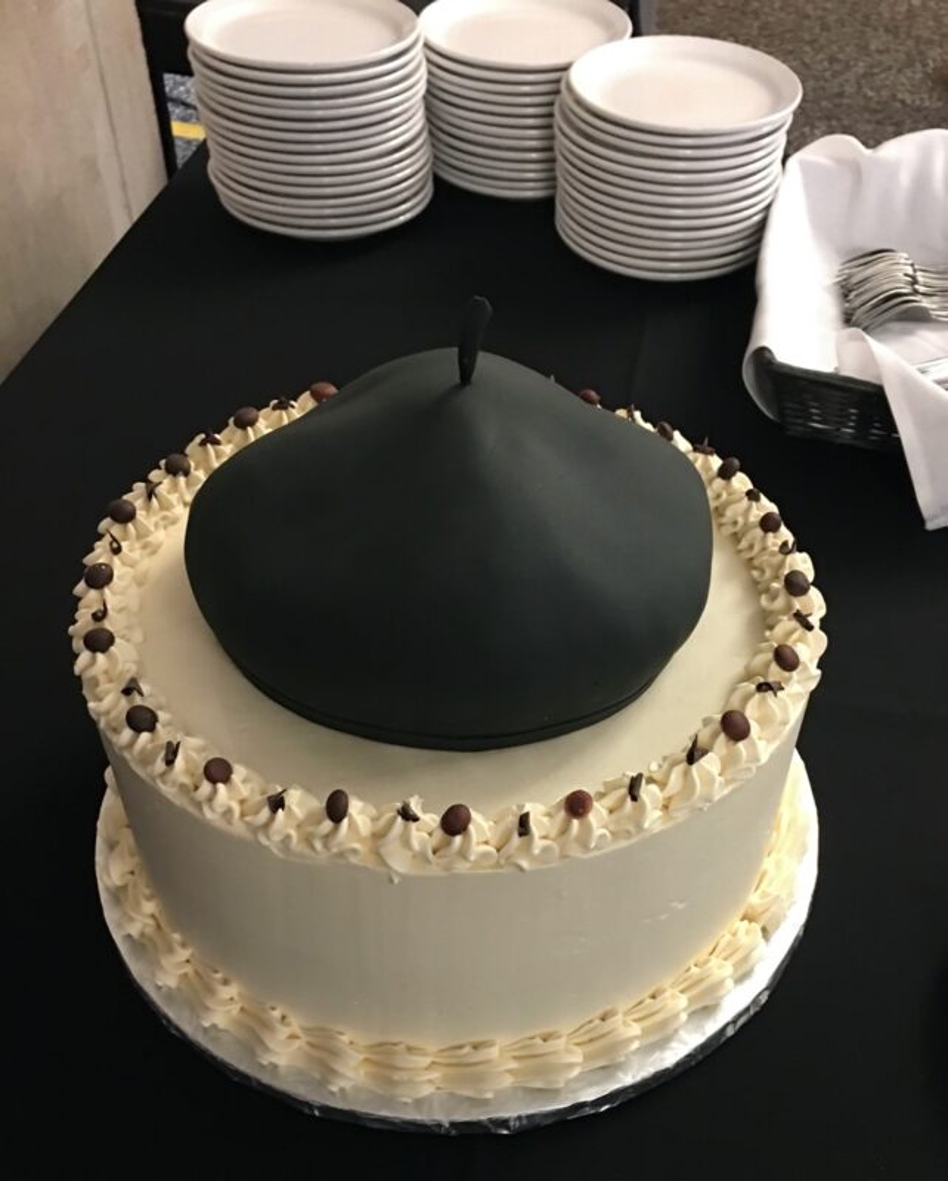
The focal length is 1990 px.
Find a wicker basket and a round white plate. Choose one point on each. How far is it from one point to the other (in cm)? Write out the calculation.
Wicker basket: at (826, 405), depth ≈ 119.0 cm
Round white plate: at (687, 84), depth ≈ 135.0 cm
Gap in the image plane ≈ 24.2 cm
Depth gap = 135.0 − 119.0 = 16.0 cm
Distance = √(gap in the image plane² + depth gap²) = √(24.2² + 16.0²) = 29.0 cm
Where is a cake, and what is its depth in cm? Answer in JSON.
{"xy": [449, 730], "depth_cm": 82.8}
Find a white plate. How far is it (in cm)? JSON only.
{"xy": [303, 81], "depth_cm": 129.3}
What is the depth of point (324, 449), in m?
0.84
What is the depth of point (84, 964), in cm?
95.4
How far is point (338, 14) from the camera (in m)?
1.40
